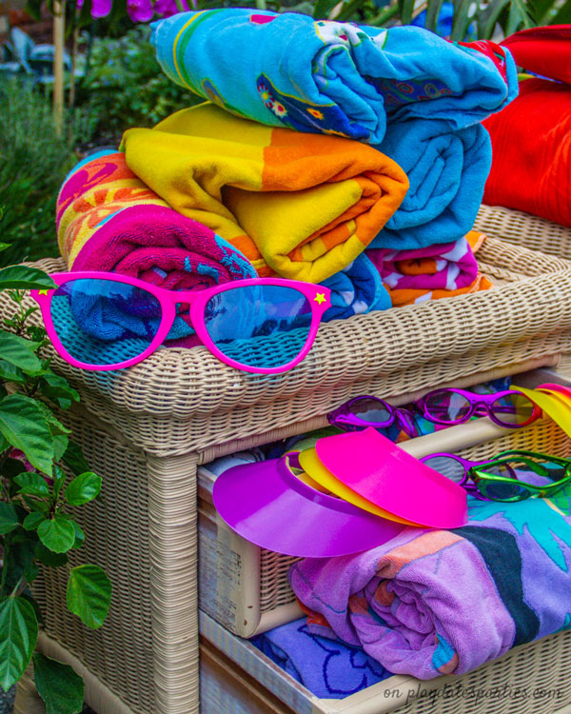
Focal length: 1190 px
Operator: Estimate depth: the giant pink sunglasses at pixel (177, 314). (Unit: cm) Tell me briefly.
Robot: Approximately 110cm.
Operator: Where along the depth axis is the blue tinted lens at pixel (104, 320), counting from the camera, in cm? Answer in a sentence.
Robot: Its depth is about 108cm.
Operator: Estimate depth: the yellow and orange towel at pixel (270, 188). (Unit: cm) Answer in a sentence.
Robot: I'd say 113cm.
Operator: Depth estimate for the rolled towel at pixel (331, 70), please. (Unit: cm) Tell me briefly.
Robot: Roughly 110cm from the viewpoint.
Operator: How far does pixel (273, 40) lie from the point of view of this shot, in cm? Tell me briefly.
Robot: Somewhere near 112cm.
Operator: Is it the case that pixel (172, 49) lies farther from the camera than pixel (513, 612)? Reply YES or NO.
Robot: YES
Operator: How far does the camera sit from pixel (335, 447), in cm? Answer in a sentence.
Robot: Its depth is about 113cm.
